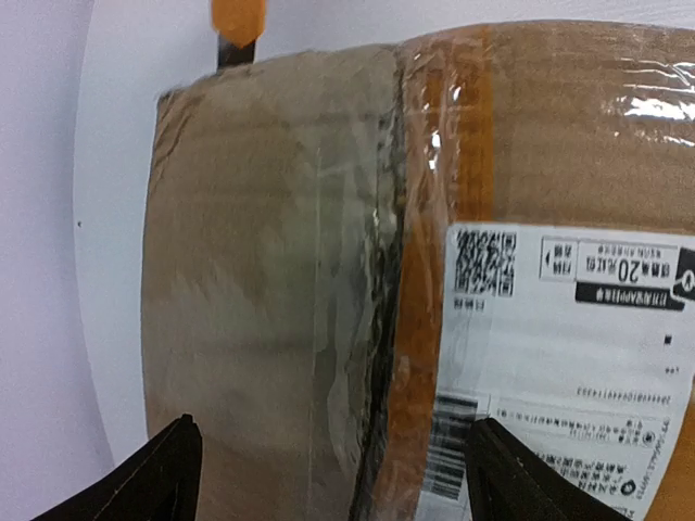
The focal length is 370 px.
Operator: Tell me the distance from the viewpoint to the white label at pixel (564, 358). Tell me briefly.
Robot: Estimated at 0.078 m.
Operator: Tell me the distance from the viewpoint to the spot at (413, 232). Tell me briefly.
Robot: Estimated at 0.097 m.
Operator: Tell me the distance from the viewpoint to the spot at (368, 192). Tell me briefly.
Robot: Estimated at 0.103 m.
